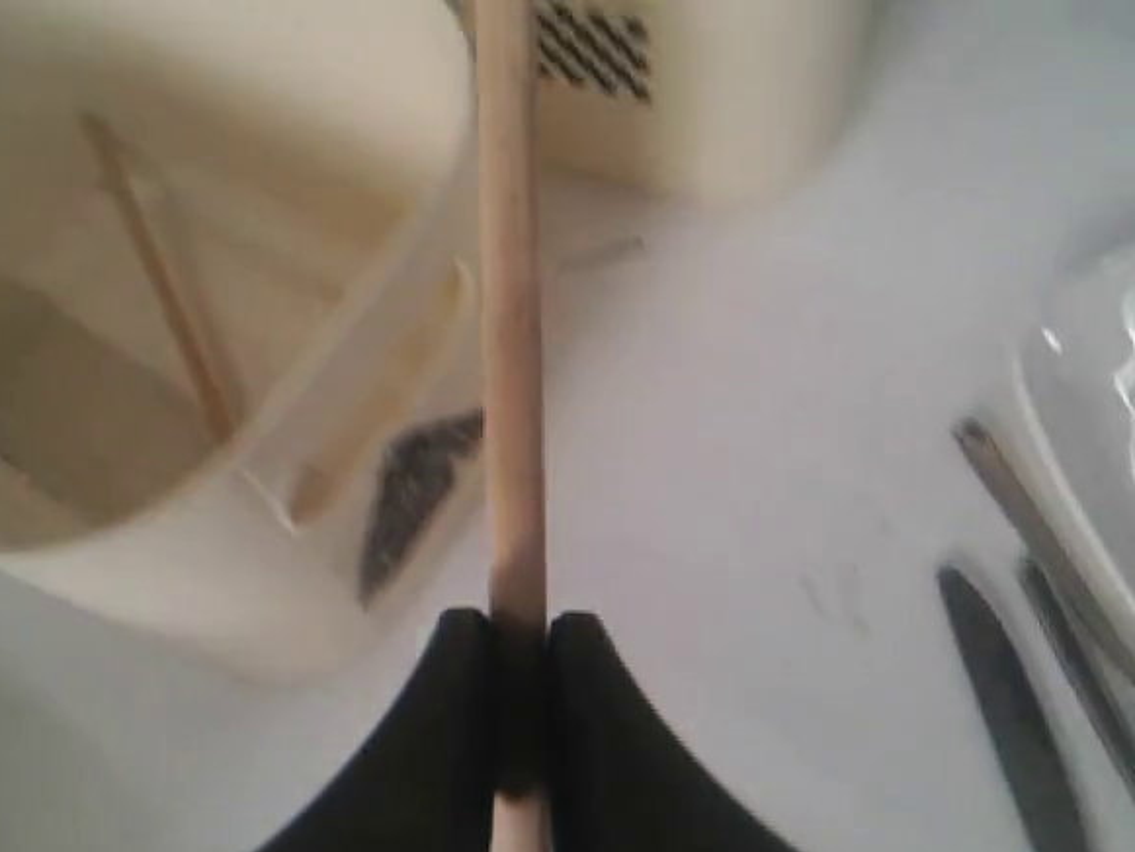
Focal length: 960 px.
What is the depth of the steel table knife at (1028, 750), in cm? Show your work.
Physical span ≈ 1.6 cm
Endpoints: (1001, 761), (1054, 741)
Span in the image = √((1054 − 1001)² + (761 − 741)²) = 57 px
Depth = focal length × physical span ÷ span in the image = 960 × 1.6 ÷ 57 = 26.9 cm
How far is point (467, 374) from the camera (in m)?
0.29
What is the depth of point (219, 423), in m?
0.37
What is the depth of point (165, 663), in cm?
33.8
